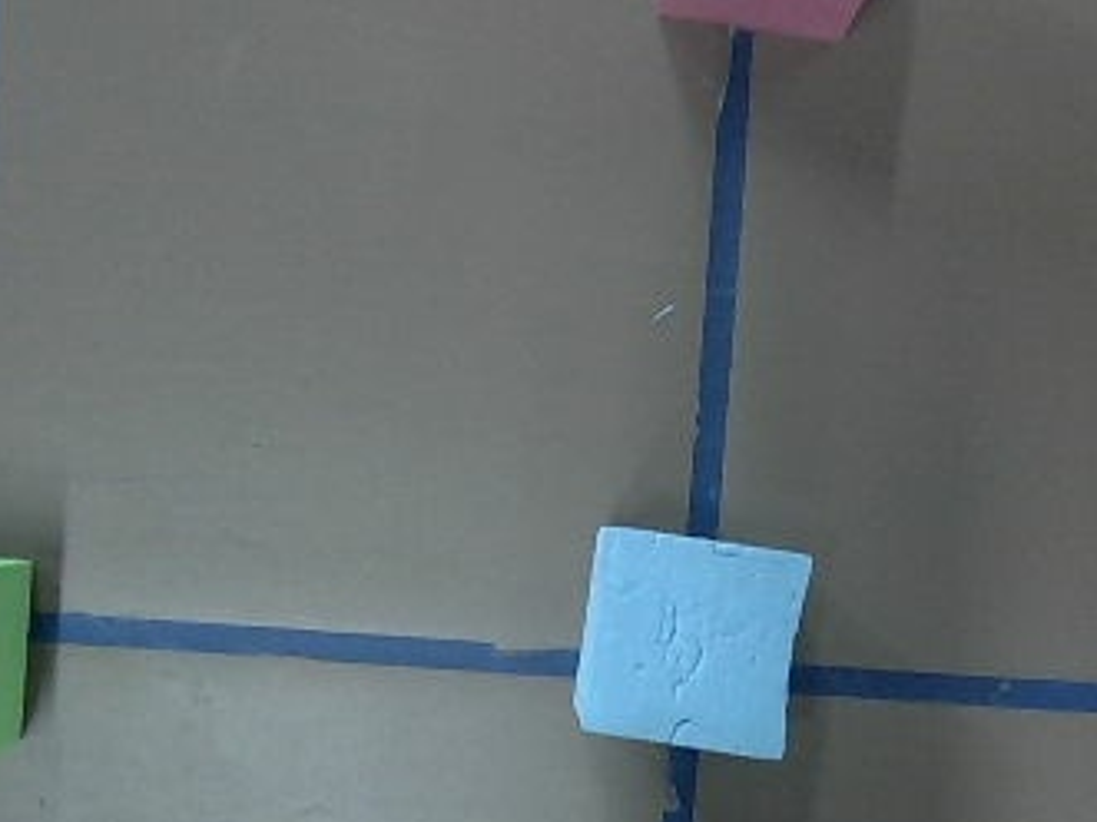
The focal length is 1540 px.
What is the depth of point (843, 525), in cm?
49.1
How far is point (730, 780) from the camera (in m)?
0.50
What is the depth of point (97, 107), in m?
0.48
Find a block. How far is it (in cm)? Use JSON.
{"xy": [691, 624], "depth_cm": 43.5}
